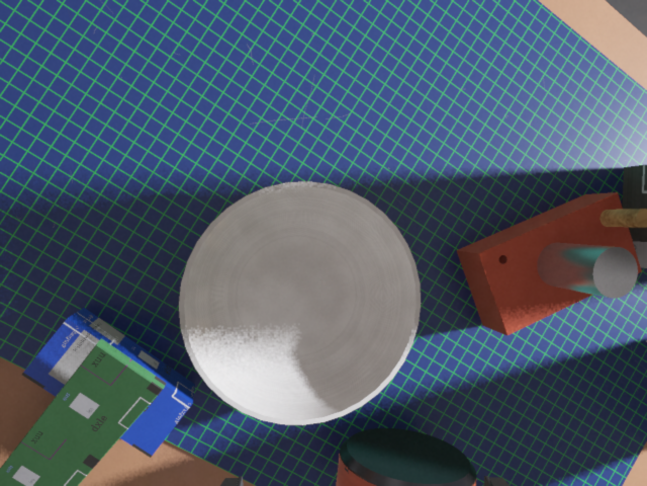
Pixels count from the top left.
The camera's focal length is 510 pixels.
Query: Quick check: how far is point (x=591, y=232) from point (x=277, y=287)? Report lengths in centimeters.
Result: about 21.9 centimeters
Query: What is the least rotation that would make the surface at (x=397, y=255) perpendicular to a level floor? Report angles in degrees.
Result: about 27 degrees
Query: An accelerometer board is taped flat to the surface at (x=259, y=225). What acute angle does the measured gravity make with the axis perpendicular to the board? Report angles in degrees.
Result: about 39 degrees
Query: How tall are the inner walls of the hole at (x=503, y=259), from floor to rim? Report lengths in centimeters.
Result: about 0.8 centimeters
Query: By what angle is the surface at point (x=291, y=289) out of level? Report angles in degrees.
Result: about 0 degrees
